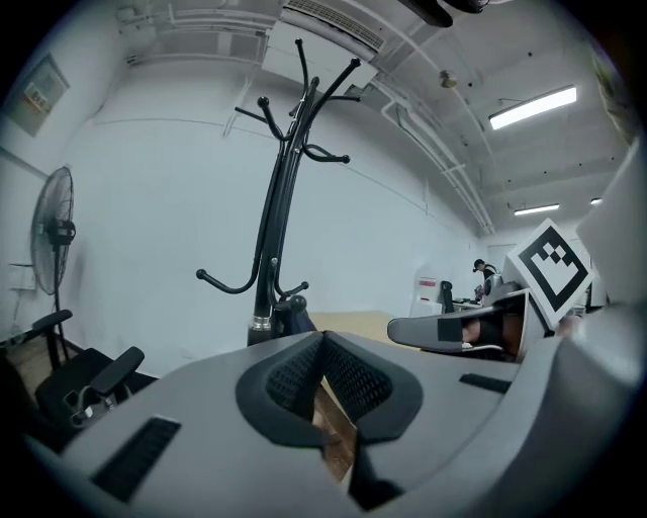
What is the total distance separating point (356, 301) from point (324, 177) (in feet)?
4.221

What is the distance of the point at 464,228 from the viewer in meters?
3.278

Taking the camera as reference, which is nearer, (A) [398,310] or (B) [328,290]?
(B) [328,290]

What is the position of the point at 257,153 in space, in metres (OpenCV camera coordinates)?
(-0.569, -0.905, 1.109)

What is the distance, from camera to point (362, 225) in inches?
62.37

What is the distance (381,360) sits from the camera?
68 millimetres

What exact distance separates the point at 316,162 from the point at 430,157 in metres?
1.869

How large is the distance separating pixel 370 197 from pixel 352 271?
0.885 m

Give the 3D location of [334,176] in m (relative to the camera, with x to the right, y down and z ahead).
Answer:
(0.108, -0.833, 1.448)

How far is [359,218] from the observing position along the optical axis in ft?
5.145

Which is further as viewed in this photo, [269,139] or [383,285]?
[383,285]

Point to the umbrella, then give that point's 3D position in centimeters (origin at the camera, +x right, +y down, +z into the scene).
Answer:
(295,318), at (-6.4, 13.8, 33.8)

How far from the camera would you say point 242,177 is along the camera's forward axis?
1057mm

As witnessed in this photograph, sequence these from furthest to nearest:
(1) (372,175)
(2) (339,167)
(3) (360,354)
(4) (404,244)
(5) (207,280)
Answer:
1. (4) (404,244)
2. (1) (372,175)
3. (2) (339,167)
4. (5) (207,280)
5. (3) (360,354)

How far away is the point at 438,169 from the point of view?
266.1cm

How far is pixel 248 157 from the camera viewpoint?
107.5 cm

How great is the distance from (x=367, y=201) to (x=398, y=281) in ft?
3.503

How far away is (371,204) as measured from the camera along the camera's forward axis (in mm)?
1661
